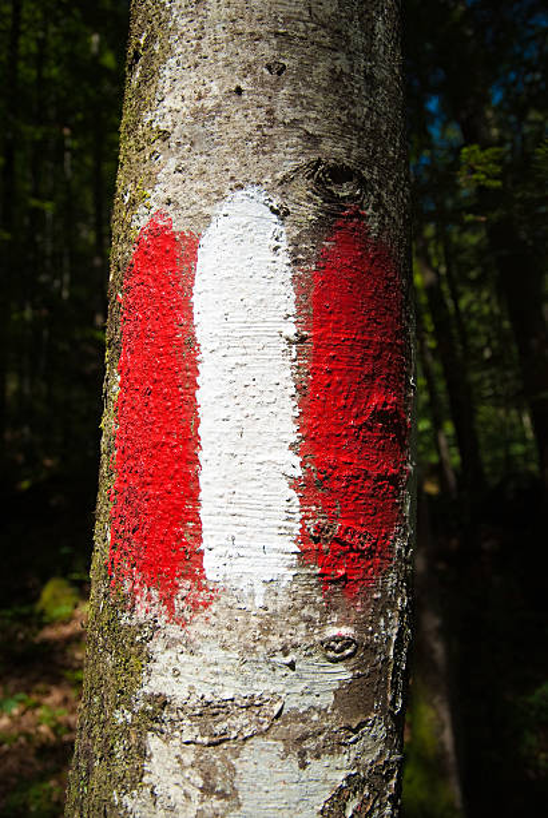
How do the white paint stripe at column 246, row 396 and the spot at column 394, row 142 compare, which is closer to the camera?
Answer: the white paint stripe at column 246, row 396
What depth does the camera see the painted trail marker at column 250, row 412 at? A rough figure will do.
Answer: 0.30 m
what's the real distance the white paint stripe at column 246, row 396 to the spot at column 255, row 112
A rough figure will do.
Answer: 0.14 m
Find the distance between the painted trail marker at column 250, row 412 and the spot at column 171, row 362. A rough figure will do.
Answer: 0.05 m
Looking at this photo, what's the depth of the spot at column 171, row 362? A rough figure will do.
Answer: 0.31 m
Say the depth of the spot at column 255, row 112. A rough figure will do.
Answer: 0.32 m
